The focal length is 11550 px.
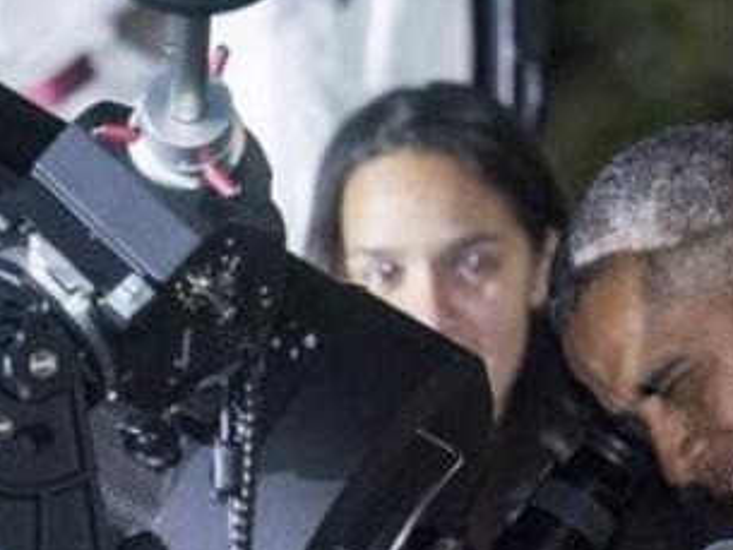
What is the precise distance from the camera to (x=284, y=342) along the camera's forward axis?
10.8 m

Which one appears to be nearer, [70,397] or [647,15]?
[70,397]

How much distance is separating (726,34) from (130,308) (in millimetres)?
12560

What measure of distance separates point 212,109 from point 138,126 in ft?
0.27

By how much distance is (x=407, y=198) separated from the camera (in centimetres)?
1377

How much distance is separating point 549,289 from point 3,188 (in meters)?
1.98

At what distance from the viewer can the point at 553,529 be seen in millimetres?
11453

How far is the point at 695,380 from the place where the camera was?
11.9 m

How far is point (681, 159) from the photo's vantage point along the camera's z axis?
1214 cm

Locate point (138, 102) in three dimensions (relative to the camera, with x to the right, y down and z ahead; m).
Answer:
(-0.20, -0.16, 10.37)

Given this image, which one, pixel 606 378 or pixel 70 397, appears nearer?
pixel 70 397

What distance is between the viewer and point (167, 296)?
10195mm

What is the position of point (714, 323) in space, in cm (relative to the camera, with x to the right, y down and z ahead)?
(36, 5, 1193)

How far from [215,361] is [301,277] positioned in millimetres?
588

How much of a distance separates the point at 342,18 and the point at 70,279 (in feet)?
15.8

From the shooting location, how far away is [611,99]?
894 inches

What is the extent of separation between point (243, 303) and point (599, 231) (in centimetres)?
178

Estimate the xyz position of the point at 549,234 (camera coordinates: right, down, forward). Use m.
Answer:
(0.22, -0.05, 13.81)

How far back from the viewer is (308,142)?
14773 millimetres

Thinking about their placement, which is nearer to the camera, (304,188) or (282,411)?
(282,411)

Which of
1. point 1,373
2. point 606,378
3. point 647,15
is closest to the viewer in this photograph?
point 1,373

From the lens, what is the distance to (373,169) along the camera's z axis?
13.8 metres

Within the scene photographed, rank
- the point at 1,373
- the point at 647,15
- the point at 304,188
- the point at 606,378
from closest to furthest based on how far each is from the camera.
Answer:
the point at 1,373 → the point at 606,378 → the point at 304,188 → the point at 647,15
